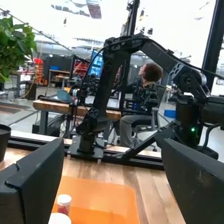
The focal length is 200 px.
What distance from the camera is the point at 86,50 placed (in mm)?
4989

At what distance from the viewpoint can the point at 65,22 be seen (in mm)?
4832

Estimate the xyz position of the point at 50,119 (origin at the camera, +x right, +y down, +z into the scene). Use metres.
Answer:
(-0.625, 0.079, 2.010)

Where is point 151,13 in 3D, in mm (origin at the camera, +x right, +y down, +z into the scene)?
(822, -2091, 4359)

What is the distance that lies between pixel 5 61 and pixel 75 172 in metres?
0.385

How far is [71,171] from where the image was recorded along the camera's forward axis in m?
0.628

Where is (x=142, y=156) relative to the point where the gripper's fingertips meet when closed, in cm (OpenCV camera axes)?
(11.1, 15.0, 66.9)

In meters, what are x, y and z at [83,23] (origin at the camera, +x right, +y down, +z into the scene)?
(-0.705, -2.125, 4.829)

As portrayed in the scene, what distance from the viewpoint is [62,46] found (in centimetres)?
494.9

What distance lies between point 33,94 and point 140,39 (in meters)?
5.299

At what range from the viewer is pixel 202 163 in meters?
0.078

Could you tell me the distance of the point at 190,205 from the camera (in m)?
0.083

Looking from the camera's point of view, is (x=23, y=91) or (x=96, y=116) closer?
(x=96, y=116)

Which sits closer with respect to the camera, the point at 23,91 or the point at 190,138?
the point at 190,138

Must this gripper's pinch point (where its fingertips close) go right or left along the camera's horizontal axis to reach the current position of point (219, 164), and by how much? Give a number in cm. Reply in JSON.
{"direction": "right", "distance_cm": 3.8}

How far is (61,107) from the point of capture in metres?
1.790

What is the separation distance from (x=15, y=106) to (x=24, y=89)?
0.746 m

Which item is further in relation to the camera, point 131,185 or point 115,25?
point 115,25

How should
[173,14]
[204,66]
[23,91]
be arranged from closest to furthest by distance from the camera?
1. [204,66]
2. [173,14]
3. [23,91]

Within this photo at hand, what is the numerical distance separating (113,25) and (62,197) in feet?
16.284

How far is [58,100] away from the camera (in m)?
2.011

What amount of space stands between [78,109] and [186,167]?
174.6 cm

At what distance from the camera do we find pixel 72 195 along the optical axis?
18.51 inches

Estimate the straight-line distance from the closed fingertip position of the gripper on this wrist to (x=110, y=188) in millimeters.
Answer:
388

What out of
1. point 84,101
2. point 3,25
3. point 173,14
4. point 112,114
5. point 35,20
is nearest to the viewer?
point 3,25

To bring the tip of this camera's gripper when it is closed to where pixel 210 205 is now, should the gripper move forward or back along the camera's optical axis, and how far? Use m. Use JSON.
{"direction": "back", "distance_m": 0.039}

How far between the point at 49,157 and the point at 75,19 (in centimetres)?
530.4
